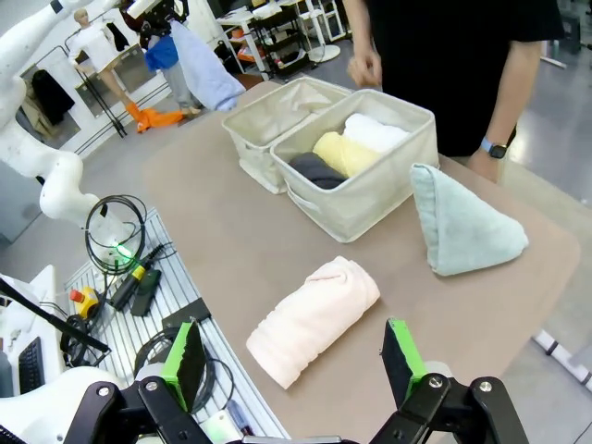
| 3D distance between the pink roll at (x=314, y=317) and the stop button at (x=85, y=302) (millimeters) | 807 |
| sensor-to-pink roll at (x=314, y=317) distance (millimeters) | 472 |
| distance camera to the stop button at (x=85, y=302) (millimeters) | 887 |
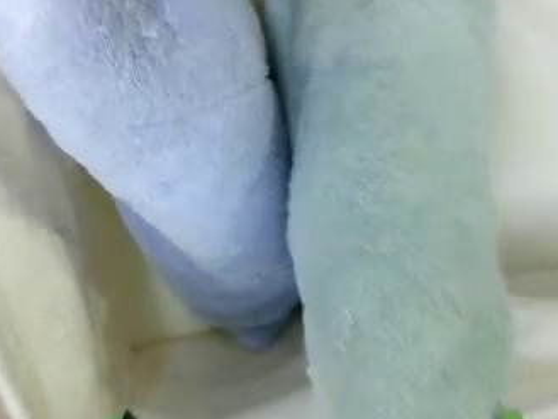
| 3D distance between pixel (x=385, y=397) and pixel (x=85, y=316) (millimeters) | 148 |
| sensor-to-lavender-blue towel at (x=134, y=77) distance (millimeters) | 172 |
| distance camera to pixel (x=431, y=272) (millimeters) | 138 |
